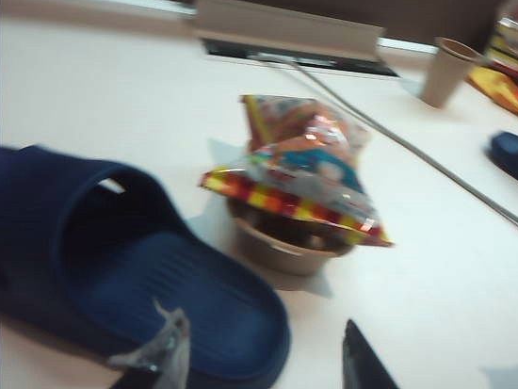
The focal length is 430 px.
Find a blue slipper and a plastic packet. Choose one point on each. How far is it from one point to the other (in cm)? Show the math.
Blue slipper: at (89, 251), depth ~ 29.1 cm
Plastic packet: at (296, 174), depth ~ 31.0 cm
Difference across the image ~ 14.9 cm
Depth difference = 31.0 - 29.1 = 1.9 cm
Straight-line distance = sqrt(difference across the image**2 + depth difference**2) = sqrt(14.9**2 + 1.9**2) = 15.0 cm
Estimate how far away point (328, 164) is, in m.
0.314
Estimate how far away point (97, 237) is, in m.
0.302
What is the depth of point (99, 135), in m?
0.422
